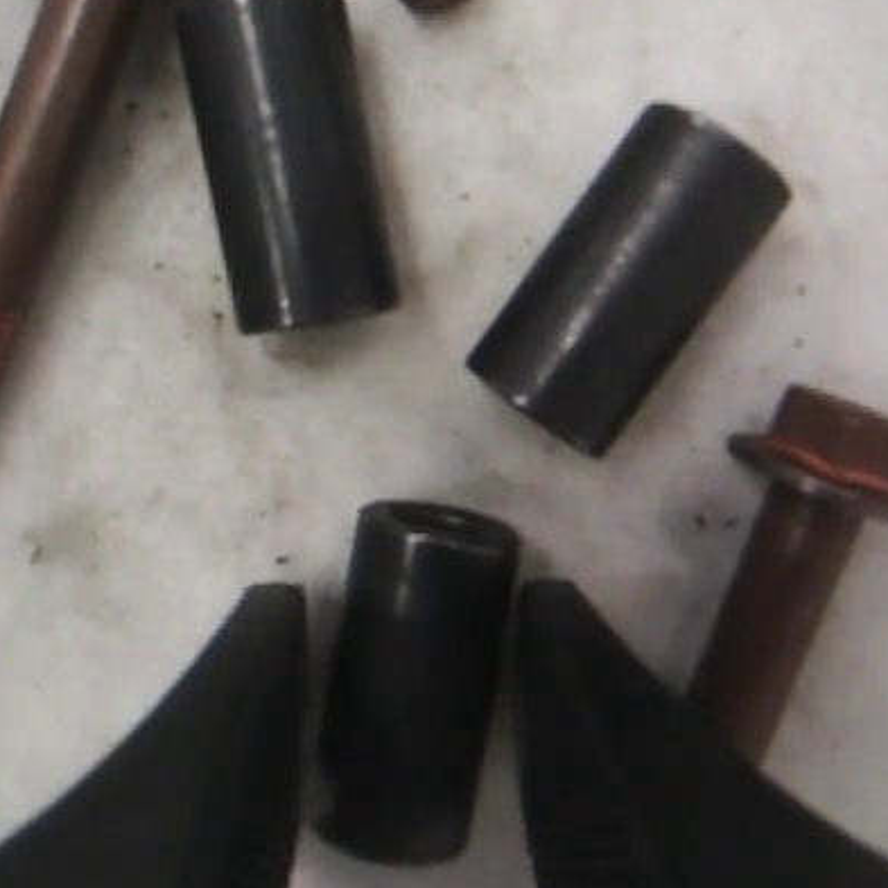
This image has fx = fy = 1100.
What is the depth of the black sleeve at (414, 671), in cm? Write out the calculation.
True span ~ 3.6 cm
Edge pixels: (376, 862), (447, 506)
Apparent span = sqrt((447 - 376)**2 + (862 - 506)**2) = 363 px
Depth = focal length * true span / apparent span = 1100 * 3.6 / 363 = 10.9 cm
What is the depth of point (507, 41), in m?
0.12
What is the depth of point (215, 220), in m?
0.11
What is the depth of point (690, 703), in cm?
12.1
